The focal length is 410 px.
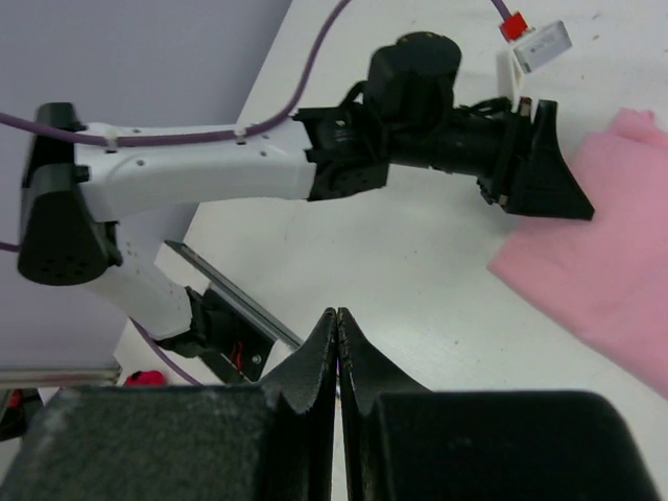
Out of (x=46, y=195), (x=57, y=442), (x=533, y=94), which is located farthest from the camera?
(x=533, y=94)

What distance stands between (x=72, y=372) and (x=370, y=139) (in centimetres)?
76.9

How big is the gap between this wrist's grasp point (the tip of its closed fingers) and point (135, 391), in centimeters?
11.6

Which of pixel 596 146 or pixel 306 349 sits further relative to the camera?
pixel 596 146

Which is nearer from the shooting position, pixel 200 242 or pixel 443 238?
pixel 443 238

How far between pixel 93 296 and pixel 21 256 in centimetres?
53.5

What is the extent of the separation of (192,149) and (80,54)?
1.578 ft

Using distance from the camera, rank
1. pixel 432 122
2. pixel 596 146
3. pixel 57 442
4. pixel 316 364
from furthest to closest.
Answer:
pixel 596 146, pixel 432 122, pixel 316 364, pixel 57 442

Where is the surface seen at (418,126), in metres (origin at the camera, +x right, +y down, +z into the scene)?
(0.064, -0.110, 0.348)

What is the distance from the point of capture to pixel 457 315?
476mm

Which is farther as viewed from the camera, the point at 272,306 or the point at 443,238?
the point at 272,306

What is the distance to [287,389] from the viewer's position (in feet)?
0.25

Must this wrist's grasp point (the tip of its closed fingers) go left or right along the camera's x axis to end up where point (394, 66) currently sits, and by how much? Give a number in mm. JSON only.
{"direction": "right", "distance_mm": 40}

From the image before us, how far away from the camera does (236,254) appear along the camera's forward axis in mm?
726

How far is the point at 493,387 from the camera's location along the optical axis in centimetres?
43.8

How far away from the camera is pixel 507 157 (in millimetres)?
361

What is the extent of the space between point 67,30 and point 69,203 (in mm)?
483

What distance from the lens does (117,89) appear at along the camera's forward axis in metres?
0.68

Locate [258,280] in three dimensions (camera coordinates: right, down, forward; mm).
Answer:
(-139, 38, 680)

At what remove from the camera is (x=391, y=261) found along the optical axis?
1.781 feet

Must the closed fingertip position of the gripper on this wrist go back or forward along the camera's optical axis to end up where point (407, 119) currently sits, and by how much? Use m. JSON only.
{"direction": "forward", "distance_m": 0.185}

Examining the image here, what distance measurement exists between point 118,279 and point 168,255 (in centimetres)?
45.2

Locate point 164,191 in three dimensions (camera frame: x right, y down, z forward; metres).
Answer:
(-0.138, -0.051, 0.317)

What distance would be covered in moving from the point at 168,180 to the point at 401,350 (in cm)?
33.3

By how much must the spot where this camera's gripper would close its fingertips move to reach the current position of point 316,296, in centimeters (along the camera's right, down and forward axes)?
(-3.6, 4.0, 45.2)

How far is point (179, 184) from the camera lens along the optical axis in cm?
31.6

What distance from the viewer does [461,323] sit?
0.47 metres
